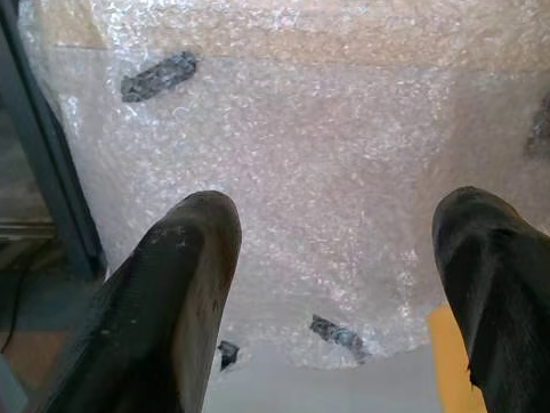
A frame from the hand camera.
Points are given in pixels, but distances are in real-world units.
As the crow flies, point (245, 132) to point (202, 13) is 3.1 inches.
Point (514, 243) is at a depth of 2.8 inches.
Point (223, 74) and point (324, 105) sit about 2.7 inches from each other.
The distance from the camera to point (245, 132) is 12.3 inches.
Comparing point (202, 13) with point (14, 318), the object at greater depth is point (14, 318).
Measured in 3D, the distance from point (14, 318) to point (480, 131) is 42.7 inches.
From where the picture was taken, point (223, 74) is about 11.6 inches away.
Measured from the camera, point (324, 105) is 11.6 inches away.
